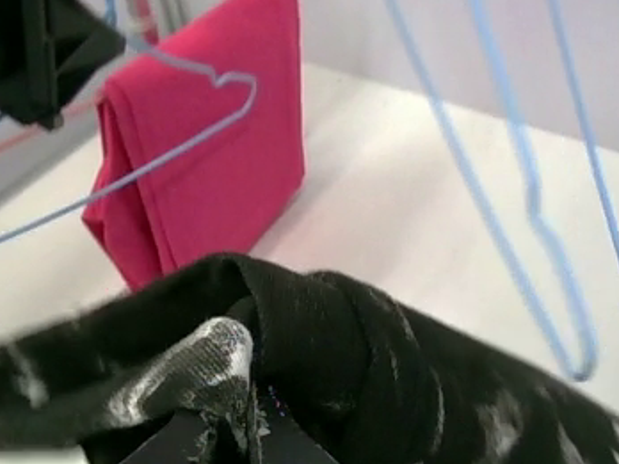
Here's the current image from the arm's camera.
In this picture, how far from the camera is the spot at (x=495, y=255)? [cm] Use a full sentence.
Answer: The spot at (x=495, y=255) appears at a camera distance of 71 centimetres.
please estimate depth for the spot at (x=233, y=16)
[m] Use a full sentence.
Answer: The distance between the lens and the spot at (x=233, y=16) is 0.61 metres.
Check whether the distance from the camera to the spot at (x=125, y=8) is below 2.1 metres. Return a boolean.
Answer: true
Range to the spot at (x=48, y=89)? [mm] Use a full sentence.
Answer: Relative to the camera, the spot at (x=48, y=89) sits at a depth of 338 millimetres.
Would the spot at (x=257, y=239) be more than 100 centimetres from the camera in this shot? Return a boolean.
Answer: false
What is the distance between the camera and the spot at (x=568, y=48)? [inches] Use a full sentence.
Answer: Along the camera's viewing axis, the spot at (x=568, y=48) is 30 inches out.
